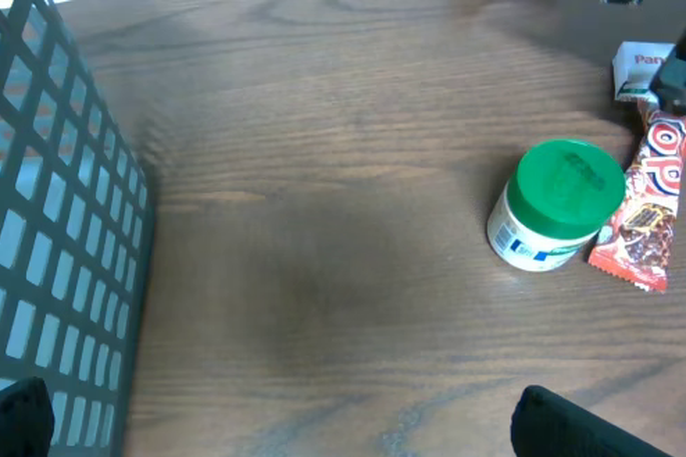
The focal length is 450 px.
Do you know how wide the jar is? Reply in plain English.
The jar is roughly 63 mm across.

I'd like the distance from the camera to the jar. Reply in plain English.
The camera depth at the jar is 287 mm.

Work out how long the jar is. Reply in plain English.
The longest visible dimension of the jar is 100 mm.

